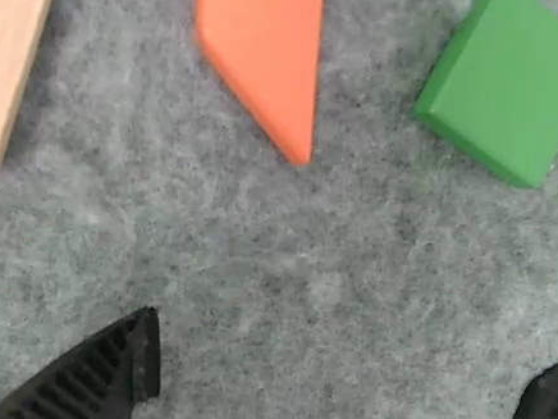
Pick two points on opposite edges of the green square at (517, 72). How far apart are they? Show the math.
Physical size ~ 3.6 cm
Endpoints: (469, 155), (553, 13)
Apparent size = sqrt((553 - 469)**2 + (155 - 13)**2) = 165 px
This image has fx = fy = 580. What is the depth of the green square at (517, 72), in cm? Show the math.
Depth = focal length * physical size / apparent size = 580 * 3.6 / 165 = 12.7 cm
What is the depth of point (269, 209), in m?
0.132
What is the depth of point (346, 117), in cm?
13.4
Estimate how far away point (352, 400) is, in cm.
14.4
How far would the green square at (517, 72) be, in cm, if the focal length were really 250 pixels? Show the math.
Depth = focal length * physical size / apparent size = 250 * 3.6 / 165 = 5.5 cm
